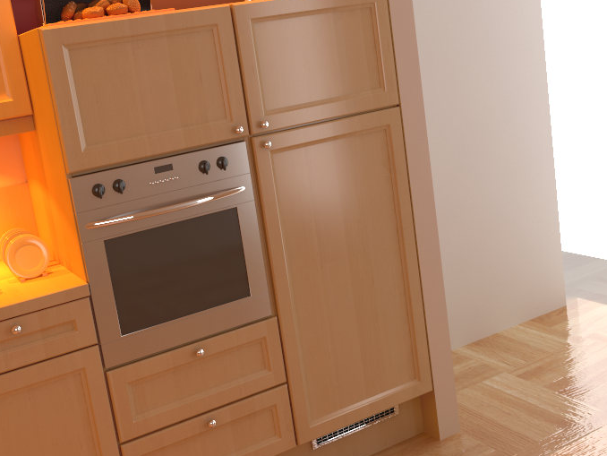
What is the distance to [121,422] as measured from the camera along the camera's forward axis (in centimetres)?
241

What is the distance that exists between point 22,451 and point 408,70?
5.76 feet

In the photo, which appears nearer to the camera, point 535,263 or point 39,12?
point 39,12

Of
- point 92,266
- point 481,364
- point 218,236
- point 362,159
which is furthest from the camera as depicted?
point 481,364

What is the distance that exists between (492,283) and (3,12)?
2634mm

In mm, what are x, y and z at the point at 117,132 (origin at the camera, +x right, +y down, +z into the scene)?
(-544, -280, 2286)

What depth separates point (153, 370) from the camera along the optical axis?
2.44 m

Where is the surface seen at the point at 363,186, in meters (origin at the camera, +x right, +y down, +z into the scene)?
(0.21, -0.14, 2.77)

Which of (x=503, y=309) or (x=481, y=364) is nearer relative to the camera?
(x=481, y=364)

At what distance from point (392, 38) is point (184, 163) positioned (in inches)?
34.6

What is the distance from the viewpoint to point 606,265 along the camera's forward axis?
4787 mm

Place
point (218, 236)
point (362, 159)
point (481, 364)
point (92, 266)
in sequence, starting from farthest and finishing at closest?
1. point (481, 364)
2. point (362, 159)
3. point (218, 236)
4. point (92, 266)

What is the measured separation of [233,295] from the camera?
8.38 feet

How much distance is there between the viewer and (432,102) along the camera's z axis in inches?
143

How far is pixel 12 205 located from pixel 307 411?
125cm

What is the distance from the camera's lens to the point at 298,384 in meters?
2.72

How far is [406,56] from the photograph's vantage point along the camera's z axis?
2.78 meters

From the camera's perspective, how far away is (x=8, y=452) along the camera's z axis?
2.25 metres

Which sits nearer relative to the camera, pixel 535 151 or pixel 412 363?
pixel 412 363

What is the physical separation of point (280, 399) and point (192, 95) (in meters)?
1.06

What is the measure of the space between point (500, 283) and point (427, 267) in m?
1.17

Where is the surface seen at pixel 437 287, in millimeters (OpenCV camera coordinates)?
(491, 216, 2989)

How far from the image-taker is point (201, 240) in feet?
8.11
